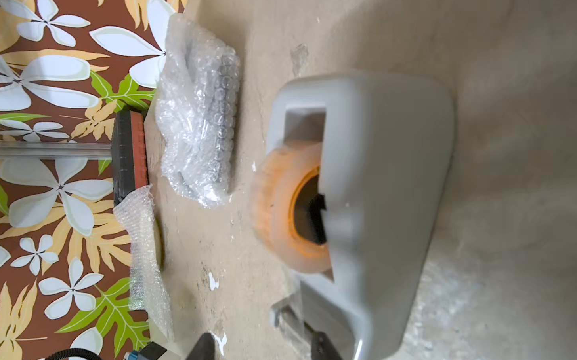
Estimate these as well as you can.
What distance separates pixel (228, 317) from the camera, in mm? Roughly 276 mm.
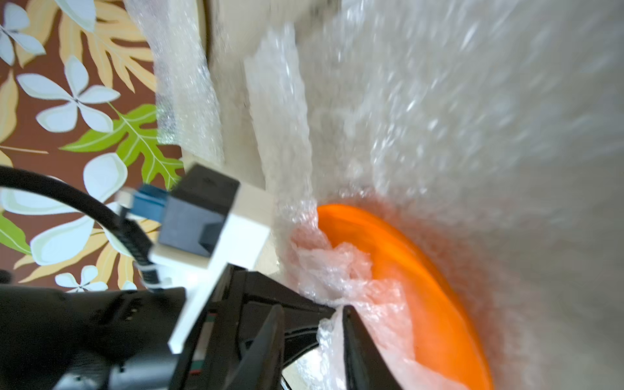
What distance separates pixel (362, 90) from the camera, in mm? Roughly 132 mm.
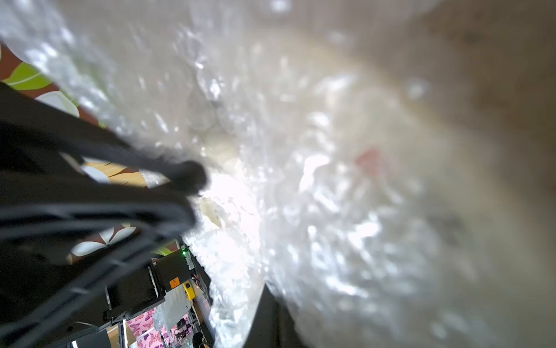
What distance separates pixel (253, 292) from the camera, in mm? Roughly 106 mm.
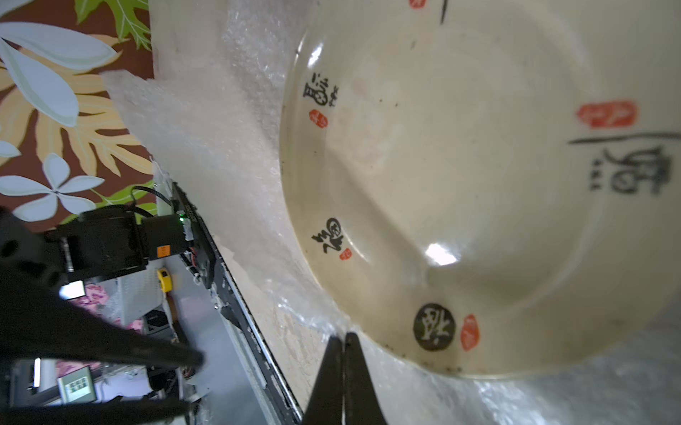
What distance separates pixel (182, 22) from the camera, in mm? Roughly 297 mm.
